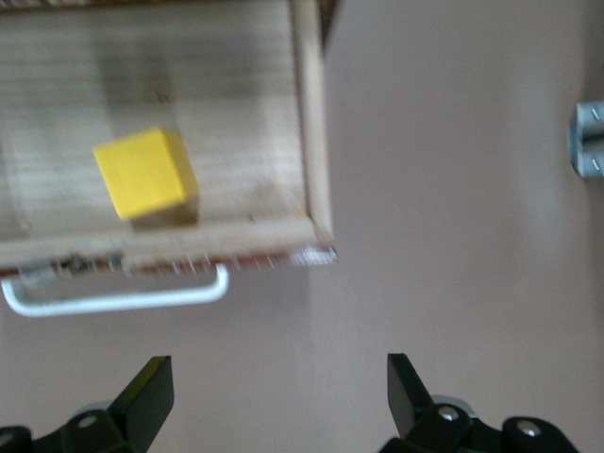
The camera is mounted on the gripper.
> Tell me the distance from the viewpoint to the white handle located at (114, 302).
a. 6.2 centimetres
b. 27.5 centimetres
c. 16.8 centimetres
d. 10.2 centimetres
b. 27.5 centimetres
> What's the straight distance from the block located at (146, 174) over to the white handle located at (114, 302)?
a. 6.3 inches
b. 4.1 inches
b. 4.1 inches
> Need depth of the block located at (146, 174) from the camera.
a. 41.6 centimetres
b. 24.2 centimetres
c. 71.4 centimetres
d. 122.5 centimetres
b. 24.2 centimetres
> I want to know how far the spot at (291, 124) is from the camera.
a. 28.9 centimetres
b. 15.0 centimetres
a. 28.9 centimetres
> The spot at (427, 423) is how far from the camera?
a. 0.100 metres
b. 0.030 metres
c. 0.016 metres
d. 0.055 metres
a. 0.100 metres
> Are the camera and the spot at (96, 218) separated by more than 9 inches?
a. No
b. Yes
b. Yes
